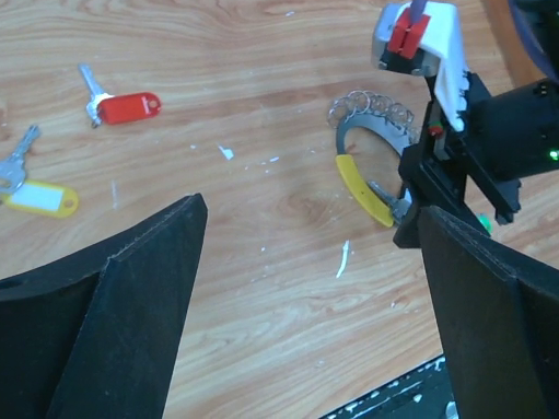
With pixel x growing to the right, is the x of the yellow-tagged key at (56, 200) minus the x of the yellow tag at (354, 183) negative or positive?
Negative
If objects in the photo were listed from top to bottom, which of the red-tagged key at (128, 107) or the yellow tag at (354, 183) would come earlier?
The red-tagged key
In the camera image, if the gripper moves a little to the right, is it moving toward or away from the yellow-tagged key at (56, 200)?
Away from
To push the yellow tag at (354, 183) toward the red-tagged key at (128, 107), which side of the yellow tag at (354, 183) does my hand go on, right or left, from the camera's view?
Right
